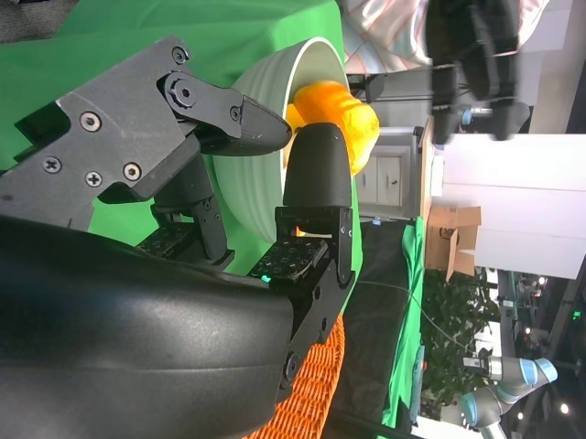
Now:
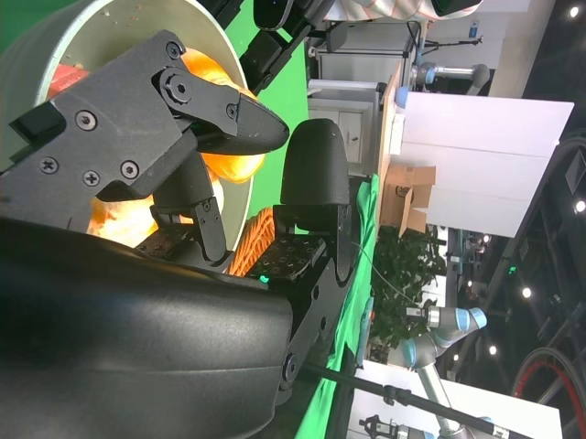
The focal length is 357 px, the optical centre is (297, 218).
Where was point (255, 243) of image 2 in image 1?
hidden
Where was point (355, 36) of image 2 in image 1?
[391, 84]
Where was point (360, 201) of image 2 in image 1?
[405, 245]
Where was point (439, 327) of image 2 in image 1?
[503, 380]
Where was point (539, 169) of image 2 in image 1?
out of view
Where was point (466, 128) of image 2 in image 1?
[510, 166]
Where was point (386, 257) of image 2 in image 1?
[433, 302]
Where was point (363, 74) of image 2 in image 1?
[399, 120]
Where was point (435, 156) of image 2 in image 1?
[479, 196]
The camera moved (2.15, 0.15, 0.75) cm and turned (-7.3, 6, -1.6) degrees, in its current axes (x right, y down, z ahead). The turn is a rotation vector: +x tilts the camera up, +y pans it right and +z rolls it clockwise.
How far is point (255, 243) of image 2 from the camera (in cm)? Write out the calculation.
In image 1: hidden, so can't triangulate
Depth: about 34.2 cm
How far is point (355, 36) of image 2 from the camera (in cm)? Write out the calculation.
In image 1: (391, 84)
Lens distortion: small
Without the rotation = (391, 84) rotated by (7.3, -6, 1.6) degrees = (361, 35)
Parallax in x = 361 - 355 = 6 px, too small to triangulate
Depth: about 224.2 cm
